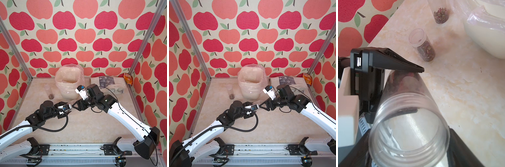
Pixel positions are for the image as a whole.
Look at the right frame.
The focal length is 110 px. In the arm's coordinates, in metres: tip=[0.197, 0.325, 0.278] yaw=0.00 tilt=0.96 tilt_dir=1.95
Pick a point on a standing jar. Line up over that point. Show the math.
Standing jar: pixel (437, 0)
Going straight down, the gripper lands at: (452, 127)
Error right in the image ≈ 0.016 m, after correcting for the viewing angle (in raw pixels, the point is left of the landing spot)
Error up in the image ≈ 0.356 m
Image right, in the arm's axes = (cos(yaw), sin(yaw)) = (cos(0.00), sin(0.00)) = (1.000, 0.000)
Image up, in the arm's axes = (-sin(yaw), cos(yaw)) = (0.000, 1.000)
Move = error right * image right + error up * image up = 0.016 * (1.000, 0.000) + 0.356 * (0.000, 1.000) = (0.016, 0.356) m
Goal = tip + move = (0.197, 0.325) + (0.016, 0.356) = (0.213, 0.681) m
Distance to move = sqrt(0.016^2 + 0.356^2) = 0.356 m
Lined up already (within 0.02 m)? 0.356 >= 0.02, so no
